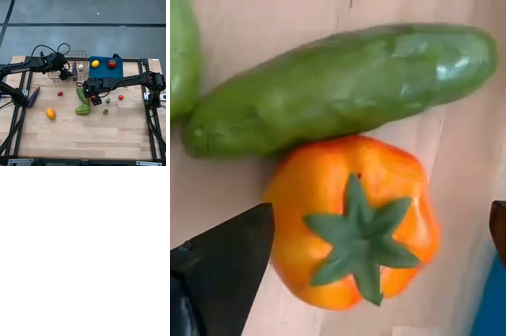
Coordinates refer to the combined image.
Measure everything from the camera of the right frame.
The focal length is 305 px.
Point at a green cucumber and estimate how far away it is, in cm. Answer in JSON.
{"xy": [341, 89], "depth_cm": 13.3}
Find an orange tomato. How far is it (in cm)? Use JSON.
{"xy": [354, 224], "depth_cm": 11.7}
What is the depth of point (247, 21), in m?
0.154
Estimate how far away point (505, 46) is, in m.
0.200
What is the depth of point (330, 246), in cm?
11.5
